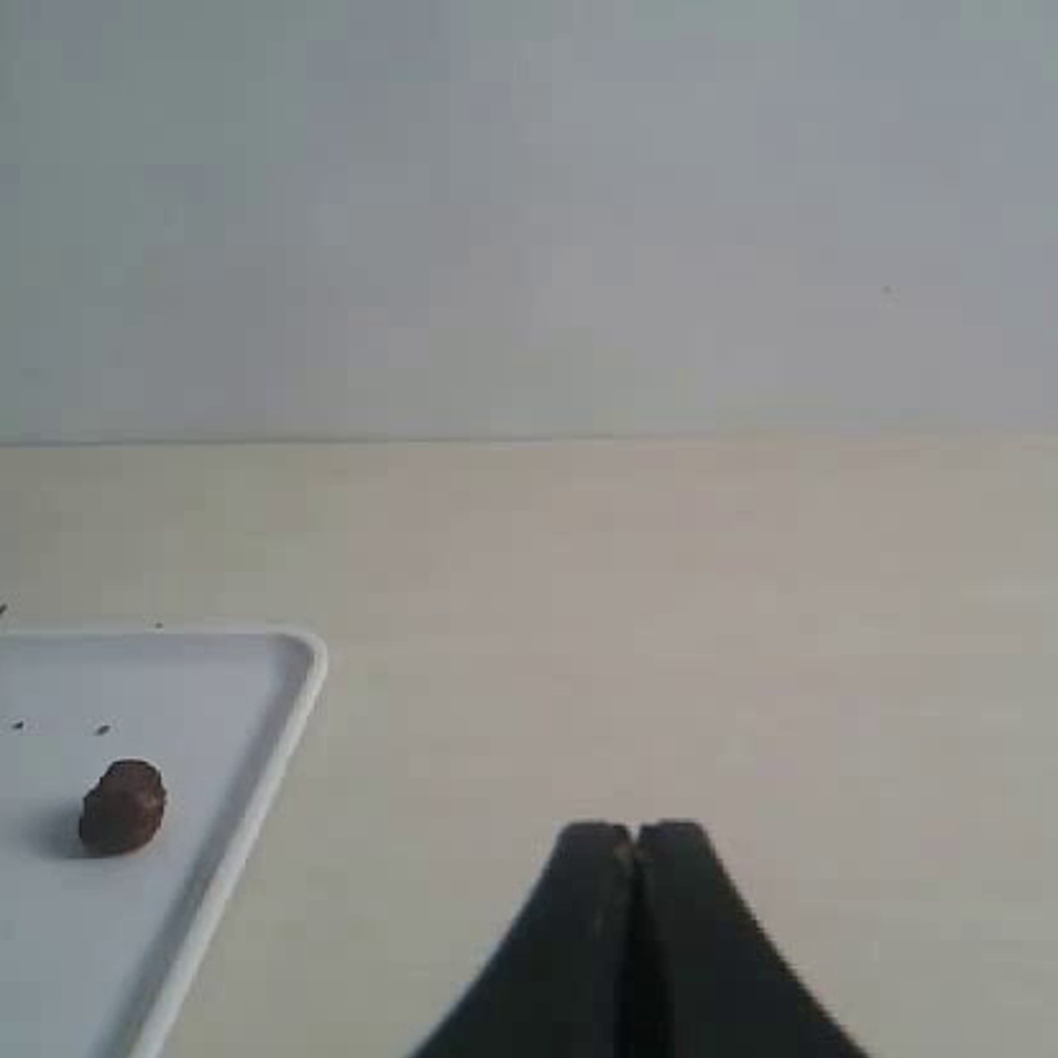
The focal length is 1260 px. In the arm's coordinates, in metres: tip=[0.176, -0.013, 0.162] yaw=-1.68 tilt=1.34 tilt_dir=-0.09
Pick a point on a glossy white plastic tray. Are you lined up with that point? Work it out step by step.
Glossy white plastic tray: pixel (11, 969)
Spot straight below the gripper: below the image
Error right in the image ≈ -0.191 m
Error up in the image ≈ 0.161 m
Image right, in the arm's axes = (cos(yaw), sin(yaw)) = (cos(-1.68), sin(-1.68)) = (-0.109, -0.994)
Image up, in the arm's axes = (-sin(yaw), cos(yaw)) = (0.994, -0.109)
Move = error right × image right + error up × image up = -0.191 × (-0.109, -0.994) + 0.161 × (0.994, -0.109) = (0.181, 0.172) m
Target = tip + move = (0.176, -0.013) + (0.181, 0.172) = (0.357, 0.159) m
Length of the move = √(0.181² + 0.172²) = 0.250 m
Lined up (within 0.02 m)? 0.250 ≥ 0.02, so no
